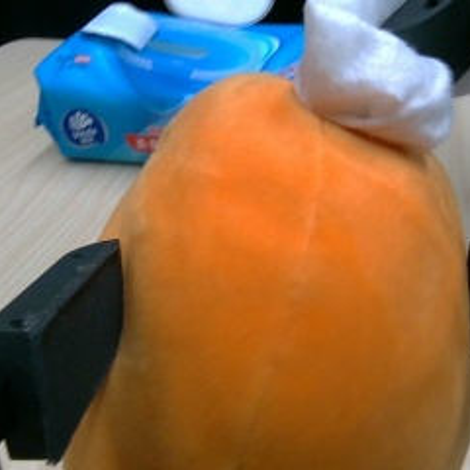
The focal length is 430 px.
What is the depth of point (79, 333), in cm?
6.7
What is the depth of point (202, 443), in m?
0.070
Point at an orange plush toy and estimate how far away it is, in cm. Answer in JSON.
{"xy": [292, 367], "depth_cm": 6.8}
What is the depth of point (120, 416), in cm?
7.7
